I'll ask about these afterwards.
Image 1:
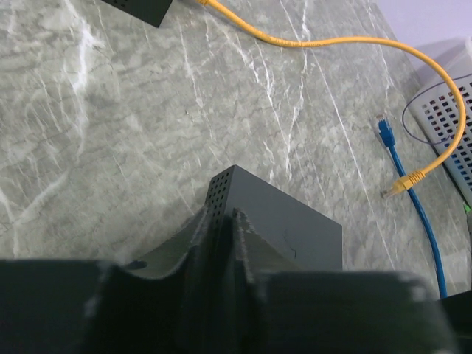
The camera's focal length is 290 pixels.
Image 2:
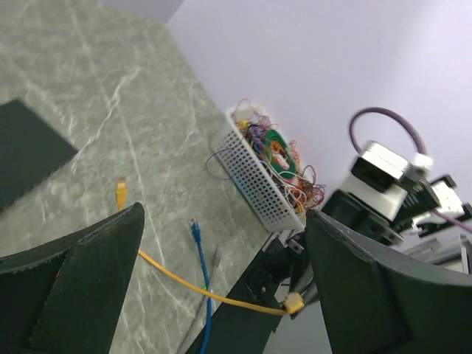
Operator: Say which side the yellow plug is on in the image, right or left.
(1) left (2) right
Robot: 1
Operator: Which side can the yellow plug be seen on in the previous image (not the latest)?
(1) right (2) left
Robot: 1
